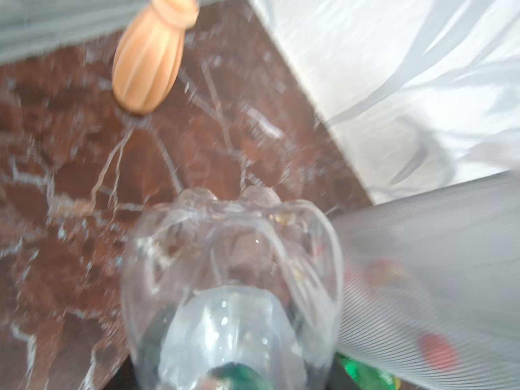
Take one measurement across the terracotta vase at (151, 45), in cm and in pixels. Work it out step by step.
True size ≈ 5.4 cm
Edges: (122, 36), (181, 56)
Size in the image = sqrt((181 - 122)^2 + (56 - 36)^2) = 62 px
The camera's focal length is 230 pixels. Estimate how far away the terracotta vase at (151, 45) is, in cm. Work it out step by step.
Depth = focal length * true size / size in the image = 230 * 5.4 / 62 = 20.0 cm
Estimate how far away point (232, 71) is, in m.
0.391
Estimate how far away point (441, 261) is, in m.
0.232
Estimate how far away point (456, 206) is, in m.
0.246
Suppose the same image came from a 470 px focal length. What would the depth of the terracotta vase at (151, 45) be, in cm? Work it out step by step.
Depth = focal length * true size / size in the image = 470 * 5.4 / 62 = 40.9 cm
